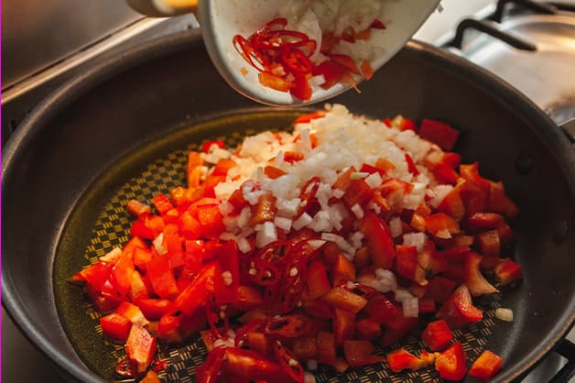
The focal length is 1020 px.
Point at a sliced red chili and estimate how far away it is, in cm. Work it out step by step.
Location: (287, 326)
Opposite edges: (264, 329), (309, 323)
Span in the image = √((309 − 264)² + (329 − 323)²) = 45 px
Real span ≈ 2.0 cm
Distance = focal length × real span / span in the image = 1020 × 2.0 / 45 = 45.3 cm
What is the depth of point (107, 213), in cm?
50.3
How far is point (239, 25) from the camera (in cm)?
42.6
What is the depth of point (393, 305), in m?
0.452
